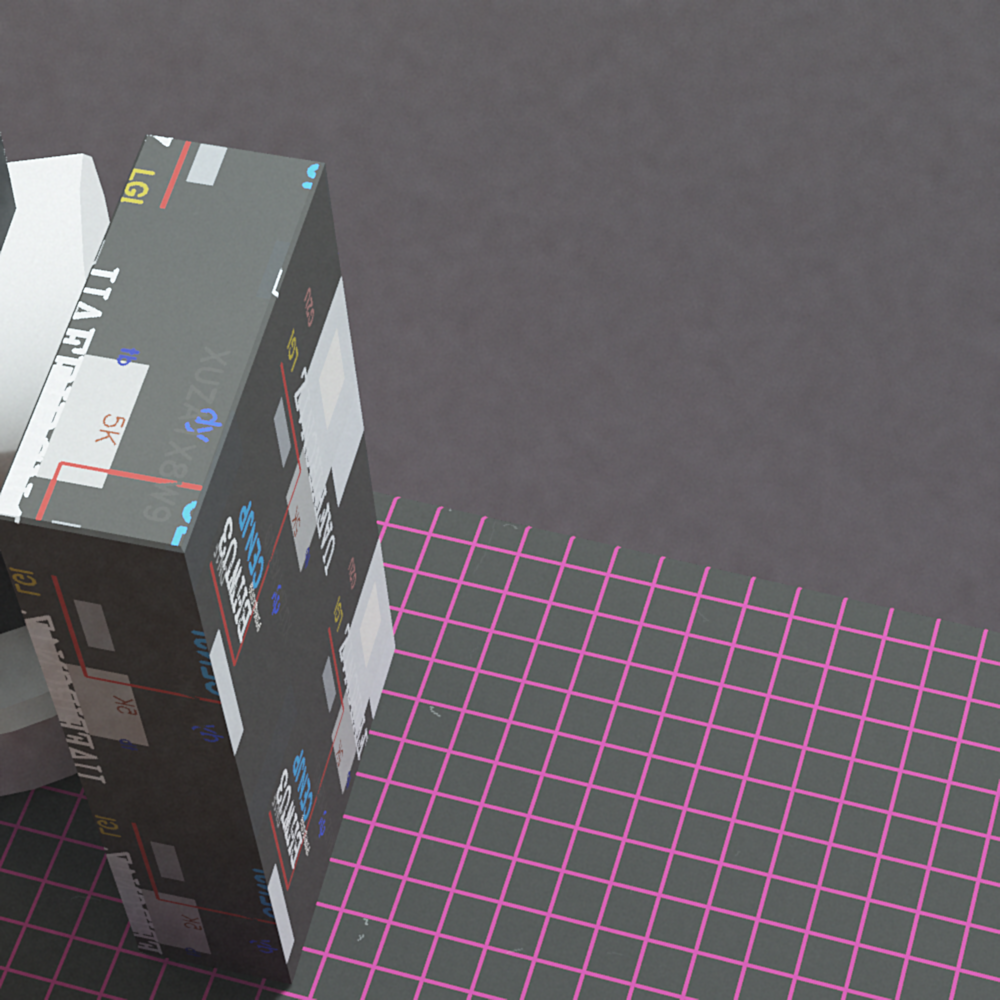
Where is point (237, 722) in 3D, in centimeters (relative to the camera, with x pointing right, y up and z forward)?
(-5.0, -4.2, 54.4)

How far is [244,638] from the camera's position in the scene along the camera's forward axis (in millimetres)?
538

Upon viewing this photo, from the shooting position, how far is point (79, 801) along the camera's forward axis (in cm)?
66.2

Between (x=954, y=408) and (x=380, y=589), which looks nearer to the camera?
(x=380, y=589)

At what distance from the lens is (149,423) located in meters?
0.50

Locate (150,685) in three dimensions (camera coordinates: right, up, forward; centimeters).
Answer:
(-6.5, -3.4, 53.1)

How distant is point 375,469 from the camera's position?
1.29 meters

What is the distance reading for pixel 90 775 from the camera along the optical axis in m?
0.57

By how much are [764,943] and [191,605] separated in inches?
7.53

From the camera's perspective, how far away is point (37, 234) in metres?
0.58

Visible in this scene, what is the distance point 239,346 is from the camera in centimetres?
51.1

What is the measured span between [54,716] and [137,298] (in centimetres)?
15.2

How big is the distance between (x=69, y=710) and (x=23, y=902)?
115 mm

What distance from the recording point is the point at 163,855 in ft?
1.94

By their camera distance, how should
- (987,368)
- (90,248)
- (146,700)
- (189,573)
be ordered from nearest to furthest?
(189,573) < (146,700) < (90,248) < (987,368)

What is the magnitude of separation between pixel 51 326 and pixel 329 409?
5.8 cm

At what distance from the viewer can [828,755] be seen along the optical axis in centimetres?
66.0

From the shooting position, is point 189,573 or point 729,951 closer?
point 189,573

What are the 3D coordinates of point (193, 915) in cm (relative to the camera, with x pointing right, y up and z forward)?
(-6.6, -8.9, 61.4)

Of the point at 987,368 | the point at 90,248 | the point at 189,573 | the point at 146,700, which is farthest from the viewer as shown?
the point at 987,368

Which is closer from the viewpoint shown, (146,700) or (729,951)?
(146,700)

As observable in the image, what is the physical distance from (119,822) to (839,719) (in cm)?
17.7

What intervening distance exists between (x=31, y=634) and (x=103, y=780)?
5.4cm
